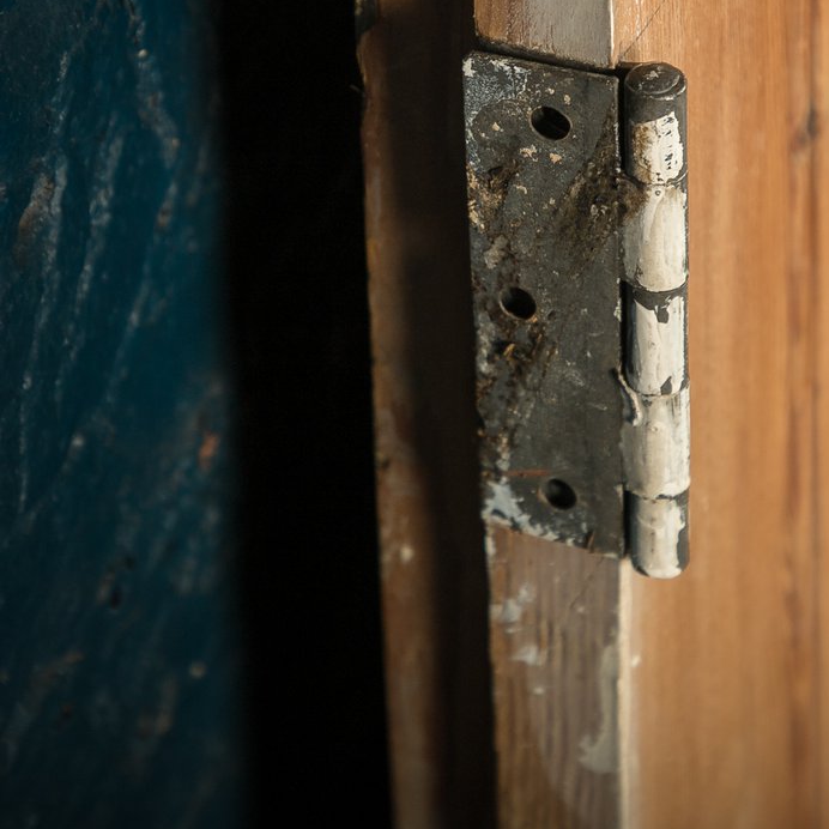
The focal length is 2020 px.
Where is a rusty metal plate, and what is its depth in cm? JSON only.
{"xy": [545, 297], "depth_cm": 30.9}
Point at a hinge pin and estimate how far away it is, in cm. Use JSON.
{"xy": [654, 322], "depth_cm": 30.3}
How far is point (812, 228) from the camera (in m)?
0.371
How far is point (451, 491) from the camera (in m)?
0.343
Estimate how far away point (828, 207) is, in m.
0.376
